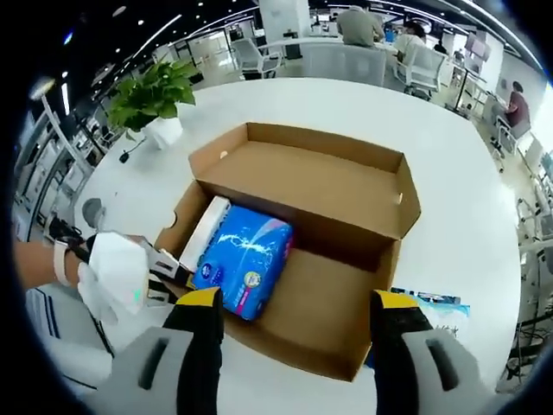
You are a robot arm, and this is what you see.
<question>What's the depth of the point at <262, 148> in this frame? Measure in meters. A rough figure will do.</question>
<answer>0.32 m</answer>
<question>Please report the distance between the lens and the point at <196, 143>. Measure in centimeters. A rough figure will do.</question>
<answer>50 cm</answer>
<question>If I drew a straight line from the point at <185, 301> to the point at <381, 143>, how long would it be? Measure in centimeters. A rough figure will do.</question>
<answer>46 cm</answer>
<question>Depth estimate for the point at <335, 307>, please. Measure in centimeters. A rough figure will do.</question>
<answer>22 cm</answer>
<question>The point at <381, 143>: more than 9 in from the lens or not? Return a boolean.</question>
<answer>true</answer>
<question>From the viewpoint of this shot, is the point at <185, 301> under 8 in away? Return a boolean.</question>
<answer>true</answer>
